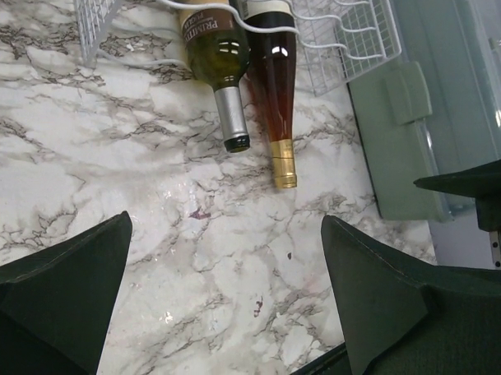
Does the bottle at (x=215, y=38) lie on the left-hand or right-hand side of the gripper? Should be left.
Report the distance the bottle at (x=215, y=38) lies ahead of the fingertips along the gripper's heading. Estimated 25 centimeters.
